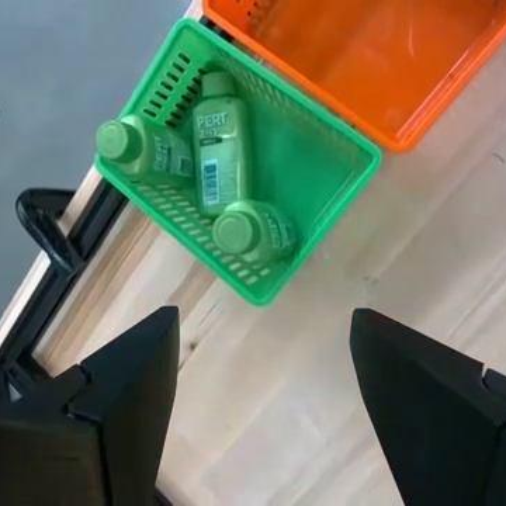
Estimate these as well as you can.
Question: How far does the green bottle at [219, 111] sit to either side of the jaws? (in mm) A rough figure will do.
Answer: Left by 14 mm.

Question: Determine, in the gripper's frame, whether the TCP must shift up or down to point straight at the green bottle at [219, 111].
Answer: Up.

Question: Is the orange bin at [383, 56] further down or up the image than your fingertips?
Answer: Up.

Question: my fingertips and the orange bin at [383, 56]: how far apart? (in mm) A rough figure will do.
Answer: ~250 mm.

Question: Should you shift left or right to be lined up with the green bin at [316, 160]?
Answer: Right.

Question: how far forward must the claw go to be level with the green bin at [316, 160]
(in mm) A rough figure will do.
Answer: ~214 mm.

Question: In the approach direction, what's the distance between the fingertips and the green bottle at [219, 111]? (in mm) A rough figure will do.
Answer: ~221 mm.

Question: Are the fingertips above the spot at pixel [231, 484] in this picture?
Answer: Yes.

